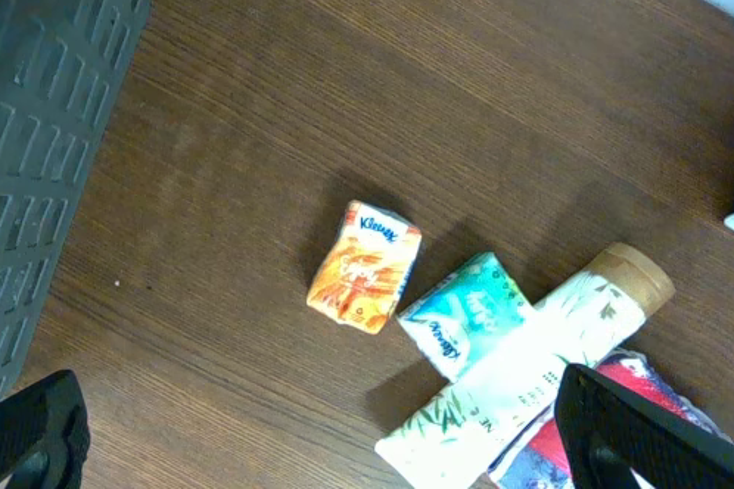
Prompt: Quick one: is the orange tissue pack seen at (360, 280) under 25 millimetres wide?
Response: no

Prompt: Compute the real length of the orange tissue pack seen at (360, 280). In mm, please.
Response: 79 millimetres

